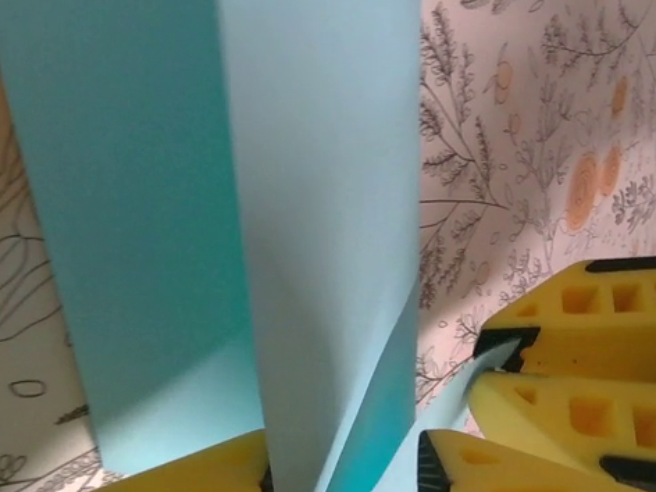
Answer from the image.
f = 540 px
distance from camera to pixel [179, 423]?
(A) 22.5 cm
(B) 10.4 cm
B

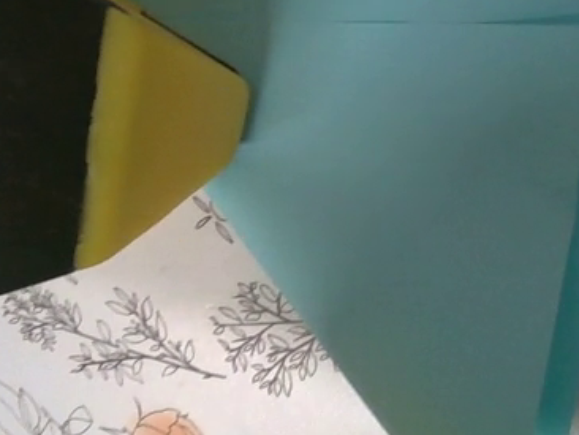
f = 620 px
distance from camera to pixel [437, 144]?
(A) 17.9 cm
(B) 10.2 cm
B

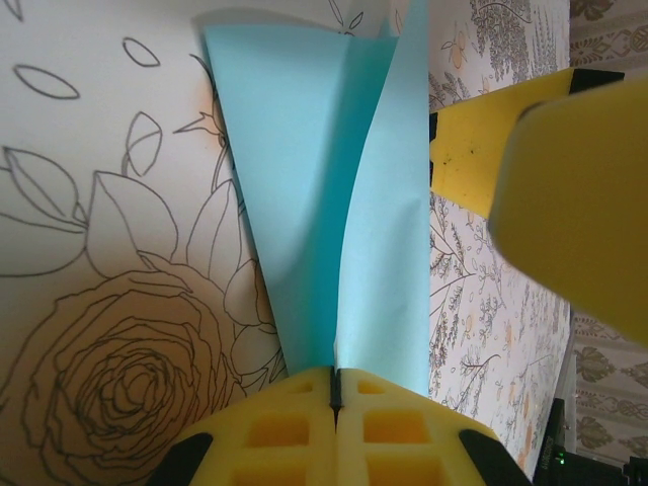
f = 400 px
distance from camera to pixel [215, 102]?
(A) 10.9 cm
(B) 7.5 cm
B

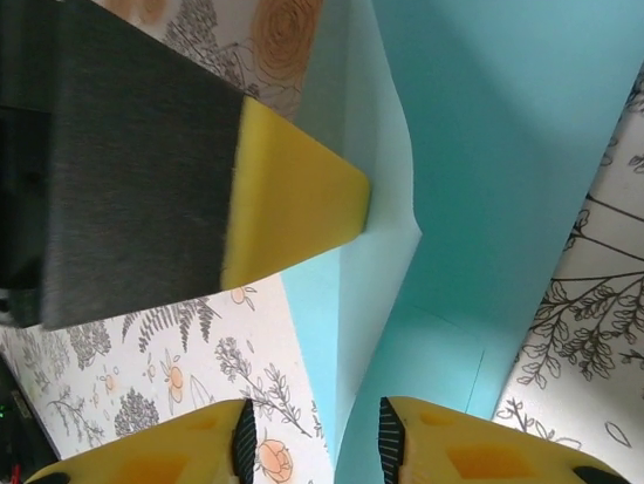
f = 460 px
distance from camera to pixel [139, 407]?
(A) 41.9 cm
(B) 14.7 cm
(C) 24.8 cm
C

